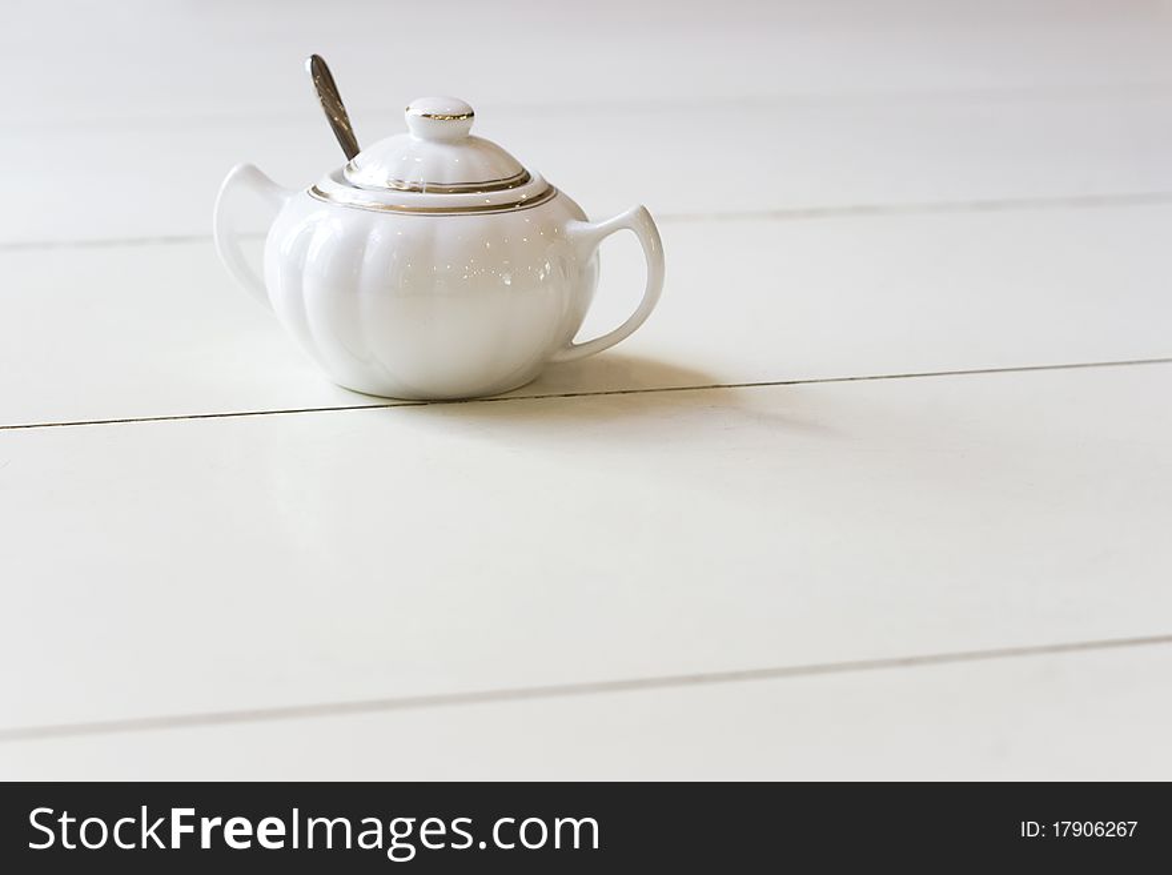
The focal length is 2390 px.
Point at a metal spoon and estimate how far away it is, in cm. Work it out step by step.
Position in the image: (332, 104)
Edges: (310, 55), (353, 156)
Span in pixels = √((353 − 310)² + (156 − 55)²) = 110 px
True span ≈ 4.2 cm
Depth = focal length × true span ÷ span in pixels = 2390 × 4.2 ÷ 110 = 91.3 cm
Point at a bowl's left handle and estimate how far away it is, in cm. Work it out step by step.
Position in the image: (232, 232)
Edges: (240, 284), (247, 164)
Span in pixels = √((247 − 240)² + (284 − 164)²) = 120 px
True span ≈ 4.6 cm
Depth = focal length × true span ÷ span in pixels = 2390 × 4.6 ÷ 120 = 91.6 cm
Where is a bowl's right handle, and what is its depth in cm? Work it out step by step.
Position in the image: (654, 273)
Edges: (599, 352), (635, 207)
Span in pixels = √((635 − 599)² + (352 − 207)²) = 149 px
True span ≈ 5.5 cm
Depth = focal length × true span ÷ span in pixels = 2390 × 5.5 ÷ 149 = 88.2 cm
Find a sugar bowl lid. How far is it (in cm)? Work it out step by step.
Position in the image: (436, 169)
Edges: (310, 191), (537, 175)
Span in pixels = √((537 − 310)² + (191 − 175)²) = 228 px
True span ≈ 8.1 cm
Depth = focal length × true span ÷ span in pixels = 2390 × 8.1 ÷ 228 = 84.9 cm
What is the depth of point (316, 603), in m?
0.735
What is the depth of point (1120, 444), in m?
0.856
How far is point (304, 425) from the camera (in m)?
0.865
